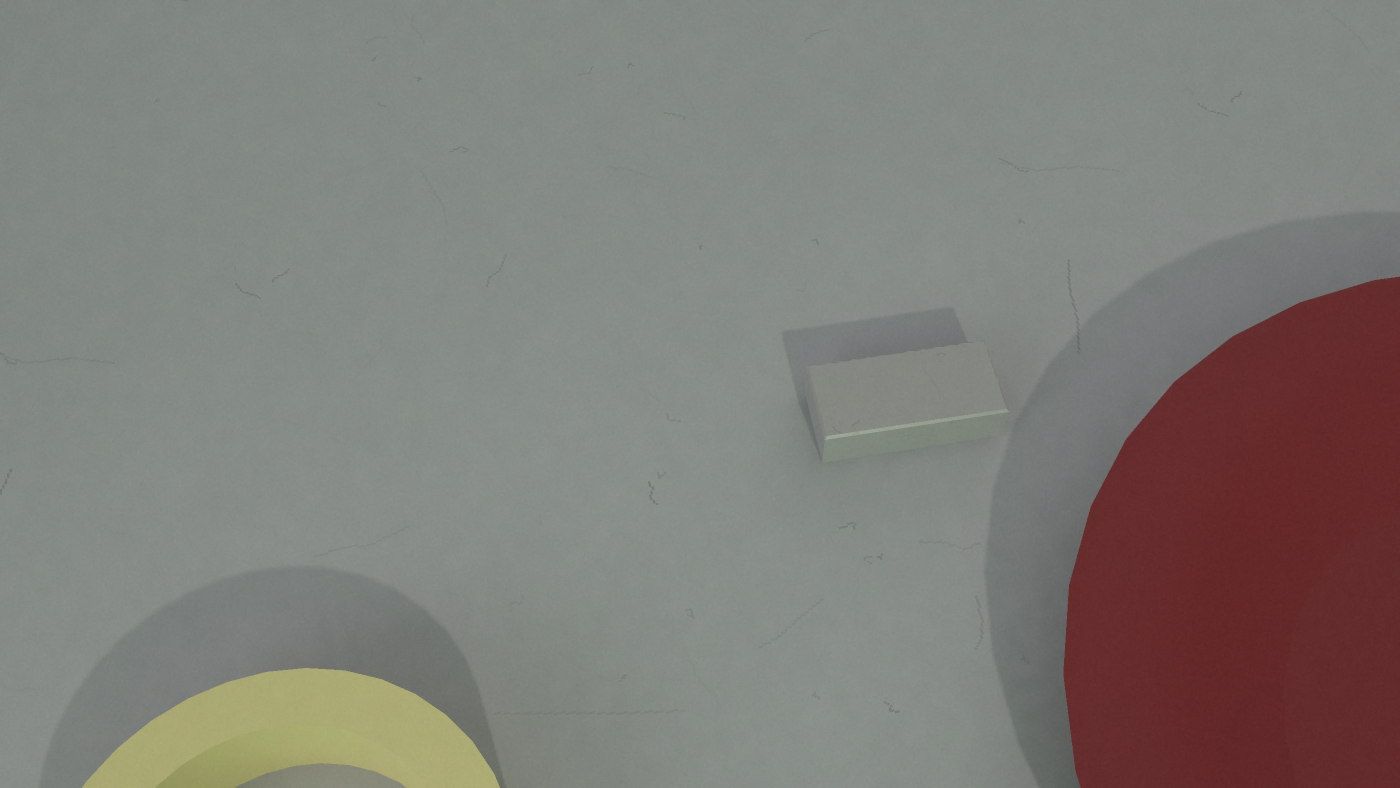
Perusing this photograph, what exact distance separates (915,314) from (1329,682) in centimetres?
14.5

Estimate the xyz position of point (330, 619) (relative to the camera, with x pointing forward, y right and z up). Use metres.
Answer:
(0.376, -0.093, -0.057)

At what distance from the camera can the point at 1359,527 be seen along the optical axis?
382 millimetres

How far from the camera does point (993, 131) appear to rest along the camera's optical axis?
0.47 meters

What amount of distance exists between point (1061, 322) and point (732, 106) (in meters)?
0.13

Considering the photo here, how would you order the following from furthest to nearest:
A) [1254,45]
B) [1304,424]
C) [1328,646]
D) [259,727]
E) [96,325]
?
[1254,45]
[96,325]
[1304,424]
[1328,646]
[259,727]

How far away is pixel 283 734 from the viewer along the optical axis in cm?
33.9

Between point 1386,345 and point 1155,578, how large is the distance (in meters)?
0.10

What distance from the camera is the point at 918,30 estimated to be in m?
0.49

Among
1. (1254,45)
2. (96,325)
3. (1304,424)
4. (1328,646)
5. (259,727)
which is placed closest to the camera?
(259,727)

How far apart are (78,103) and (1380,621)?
411 mm

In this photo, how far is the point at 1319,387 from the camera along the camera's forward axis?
1.285 ft

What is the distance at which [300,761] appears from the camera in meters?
0.35

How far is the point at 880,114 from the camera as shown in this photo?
472 millimetres

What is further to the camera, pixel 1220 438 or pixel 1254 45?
pixel 1254 45

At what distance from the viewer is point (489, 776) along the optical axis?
328mm

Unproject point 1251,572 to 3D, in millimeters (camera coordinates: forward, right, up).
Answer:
(370, 137, -44)

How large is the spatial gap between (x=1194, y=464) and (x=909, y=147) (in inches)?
5.58

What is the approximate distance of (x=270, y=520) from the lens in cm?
39.2

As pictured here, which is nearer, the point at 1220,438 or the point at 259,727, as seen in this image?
the point at 259,727

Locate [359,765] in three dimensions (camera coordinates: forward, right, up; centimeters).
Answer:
(35.3, -8.0, -8.8)

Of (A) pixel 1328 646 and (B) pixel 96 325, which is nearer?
(A) pixel 1328 646
